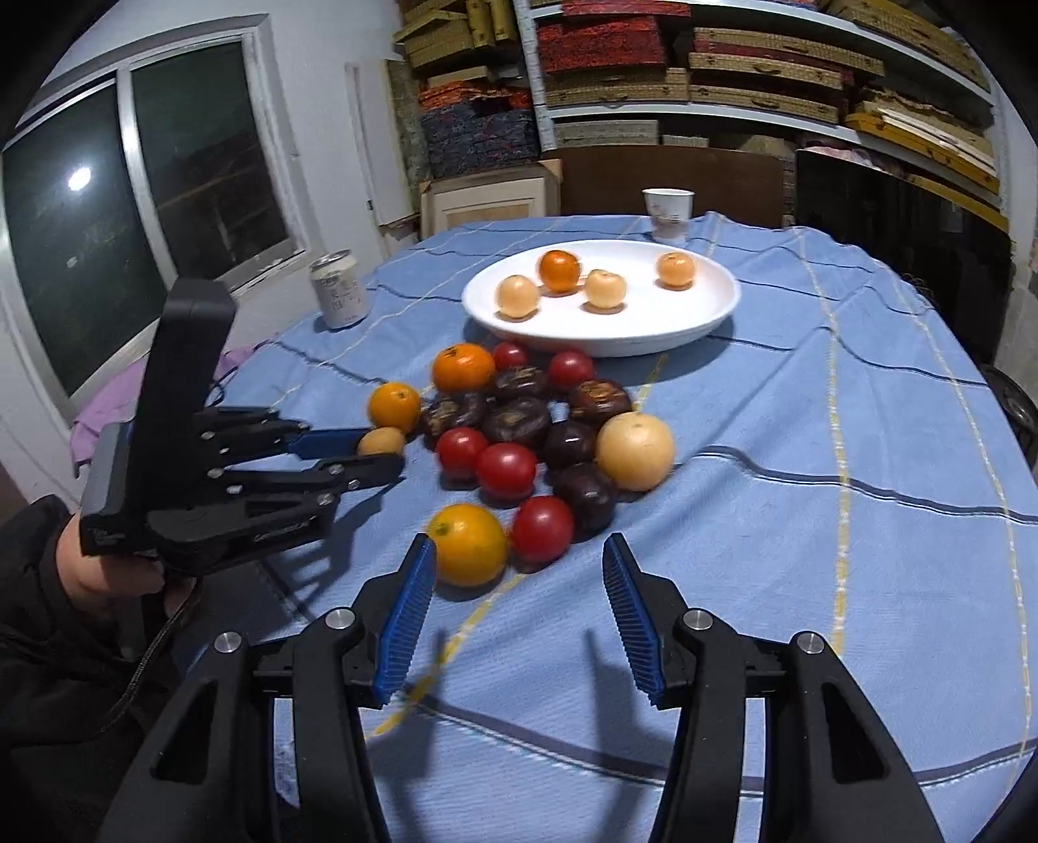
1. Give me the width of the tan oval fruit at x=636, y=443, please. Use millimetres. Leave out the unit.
40
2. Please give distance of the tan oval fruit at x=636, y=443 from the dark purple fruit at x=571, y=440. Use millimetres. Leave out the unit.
35
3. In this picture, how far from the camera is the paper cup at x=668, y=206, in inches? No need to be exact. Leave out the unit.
19
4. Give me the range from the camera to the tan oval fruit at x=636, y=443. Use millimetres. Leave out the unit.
190
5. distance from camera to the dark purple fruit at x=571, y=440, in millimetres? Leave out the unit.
207
